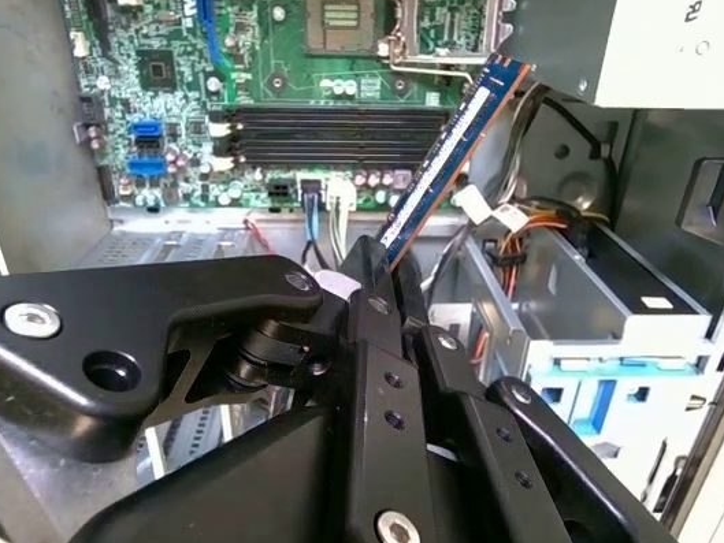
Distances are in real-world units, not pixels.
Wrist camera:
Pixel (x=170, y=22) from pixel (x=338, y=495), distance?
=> Somewhere around 32.0 centimetres.
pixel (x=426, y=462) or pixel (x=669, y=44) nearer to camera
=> Should be pixel (x=426, y=462).
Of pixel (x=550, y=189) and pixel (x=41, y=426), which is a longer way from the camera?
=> Pixel (x=550, y=189).
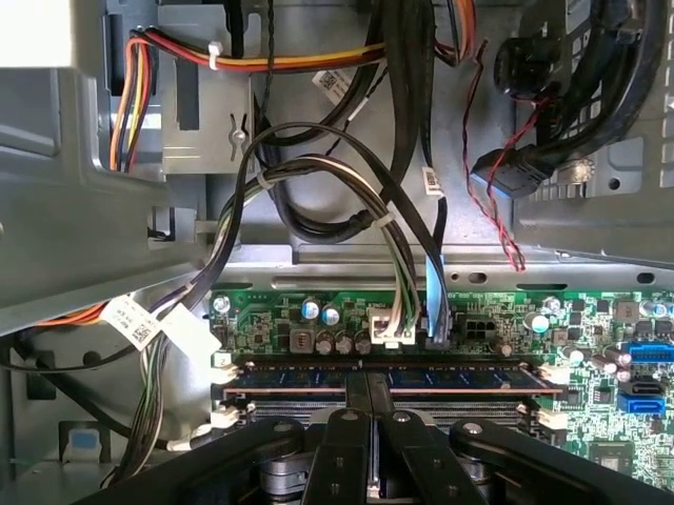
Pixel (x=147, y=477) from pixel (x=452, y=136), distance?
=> Somewhere around 18.4 centimetres.
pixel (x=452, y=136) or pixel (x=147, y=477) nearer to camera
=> Should be pixel (x=147, y=477).
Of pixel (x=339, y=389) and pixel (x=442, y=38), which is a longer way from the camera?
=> Pixel (x=442, y=38).
